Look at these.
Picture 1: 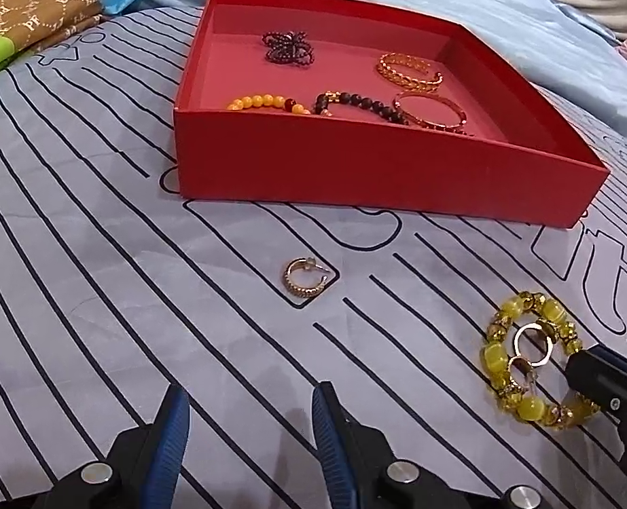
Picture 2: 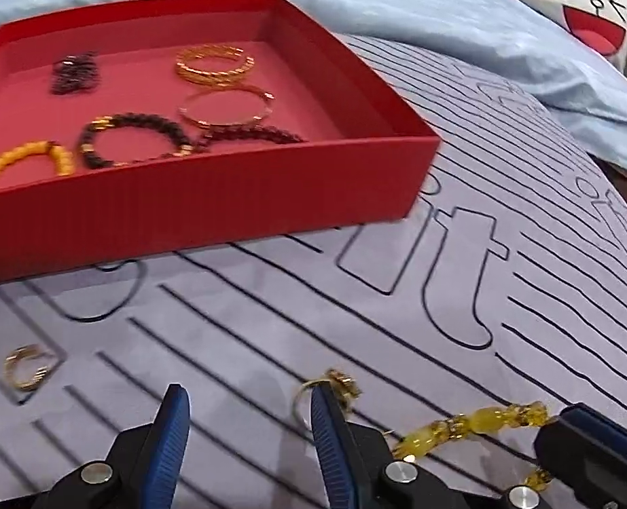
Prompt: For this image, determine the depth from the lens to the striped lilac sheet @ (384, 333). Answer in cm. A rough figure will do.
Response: 17

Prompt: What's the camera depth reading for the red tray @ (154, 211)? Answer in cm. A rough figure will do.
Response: 15

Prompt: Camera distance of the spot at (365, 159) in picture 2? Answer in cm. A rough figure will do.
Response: 17

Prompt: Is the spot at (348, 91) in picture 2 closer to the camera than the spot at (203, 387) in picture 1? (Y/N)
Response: N

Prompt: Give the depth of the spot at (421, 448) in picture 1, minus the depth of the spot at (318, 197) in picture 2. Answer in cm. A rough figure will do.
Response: -4

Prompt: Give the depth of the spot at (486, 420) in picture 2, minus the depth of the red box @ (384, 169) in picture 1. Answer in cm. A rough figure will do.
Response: -4

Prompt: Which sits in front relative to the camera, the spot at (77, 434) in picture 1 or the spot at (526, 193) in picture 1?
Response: spot at (77, 434) in picture 1

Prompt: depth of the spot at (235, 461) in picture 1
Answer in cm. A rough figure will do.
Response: 12

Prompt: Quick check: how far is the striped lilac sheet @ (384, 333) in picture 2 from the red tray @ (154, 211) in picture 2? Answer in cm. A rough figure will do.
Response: 10

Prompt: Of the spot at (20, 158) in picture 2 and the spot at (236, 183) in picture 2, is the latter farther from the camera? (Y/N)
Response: N

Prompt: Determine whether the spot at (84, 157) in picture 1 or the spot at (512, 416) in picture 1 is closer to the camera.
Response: spot at (512, 416) in picture 1

